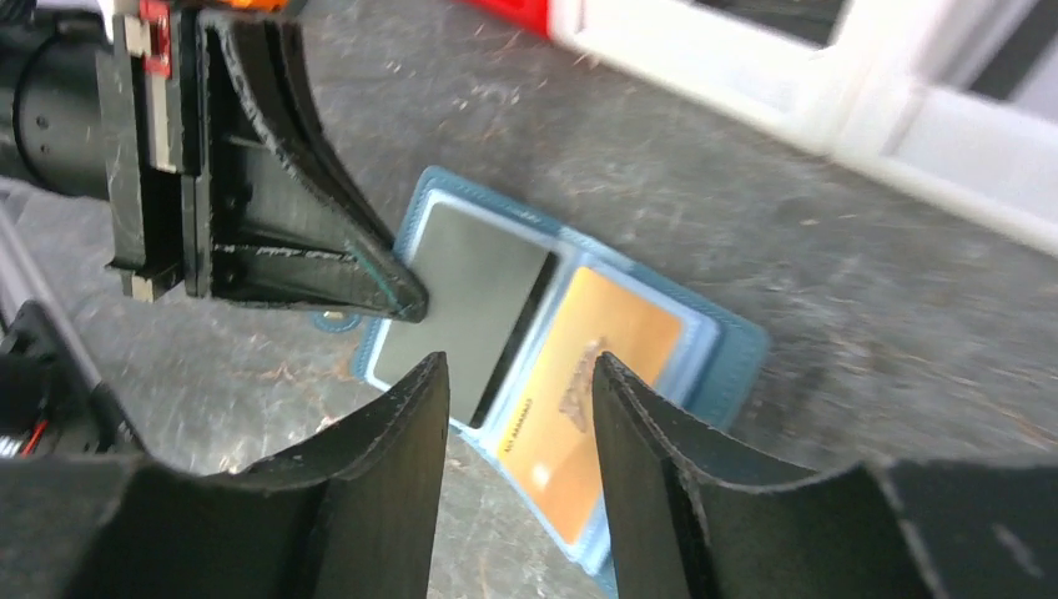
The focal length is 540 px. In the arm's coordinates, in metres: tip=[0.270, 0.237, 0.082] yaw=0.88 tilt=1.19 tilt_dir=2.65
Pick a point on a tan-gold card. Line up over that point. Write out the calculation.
Tan-gold card: pixel (608, 321)
Where the gripper would land: (585, 379)
Error right in the image ≈ 0.012 m
Error up in the image ≈ 0.019 m
Image right, in the arm's axes = (cos(yaw), sin(yaw)) = (cos(0.88), sin(0.88)) = (0.637, 0.771)
Image up, in the arm's axes = (-sin(yaw), cos(yaw)) = (-0.771, 0.637)
Move = error right × image right + error up × image up = 0.012 × (0.637, 0.771) + 0.019 × (-0.771, 0.637) = (-0.007, 0.021) m
New position = tip + move = (0.270, 0.237) + (-0.007, 0.021) = (0.263, 0.258) m
Distance to move = √((-0.007)² + 0.021²) = 0.022 m
Lined up already (within 0.02 m)? 0.022 ≥ 0.02, so no
